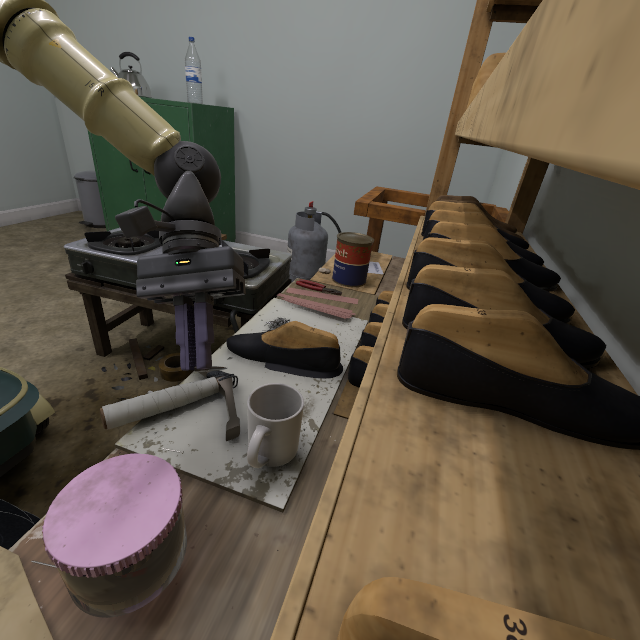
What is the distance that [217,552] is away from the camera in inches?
16.74

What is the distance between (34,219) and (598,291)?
349.4 cm

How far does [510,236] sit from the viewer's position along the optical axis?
844mm

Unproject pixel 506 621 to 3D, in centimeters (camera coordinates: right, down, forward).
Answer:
(6.7, 10.9, 13.0)

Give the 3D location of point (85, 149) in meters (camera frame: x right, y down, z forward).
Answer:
(-1.836, -1.335, 2.813)

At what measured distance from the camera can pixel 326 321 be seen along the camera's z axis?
919mm

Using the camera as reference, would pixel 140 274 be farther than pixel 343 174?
No

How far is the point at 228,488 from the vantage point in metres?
0.490

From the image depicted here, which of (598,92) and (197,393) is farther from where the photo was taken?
(197,393)

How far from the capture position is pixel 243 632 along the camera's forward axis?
0.363 m

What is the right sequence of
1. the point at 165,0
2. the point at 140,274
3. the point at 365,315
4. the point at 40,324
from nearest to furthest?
the point at 140,274, the point at 365,315, the point at 40,324, the point at 165,0

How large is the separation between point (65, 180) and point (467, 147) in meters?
3.046

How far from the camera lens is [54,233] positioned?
8.334 ft

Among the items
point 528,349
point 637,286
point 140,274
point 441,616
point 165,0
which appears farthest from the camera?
point 165,0

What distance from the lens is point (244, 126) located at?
236.1 cm

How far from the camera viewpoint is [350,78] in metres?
2.059

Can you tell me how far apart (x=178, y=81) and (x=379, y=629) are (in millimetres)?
2953

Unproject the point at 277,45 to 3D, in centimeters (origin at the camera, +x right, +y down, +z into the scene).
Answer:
(-24.8, -160.4, 209.9)

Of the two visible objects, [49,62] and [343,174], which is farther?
[343,174]

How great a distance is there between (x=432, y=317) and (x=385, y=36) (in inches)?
86.85

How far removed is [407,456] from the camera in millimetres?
295

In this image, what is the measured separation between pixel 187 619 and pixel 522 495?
35.0cm

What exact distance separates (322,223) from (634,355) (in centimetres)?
217.3
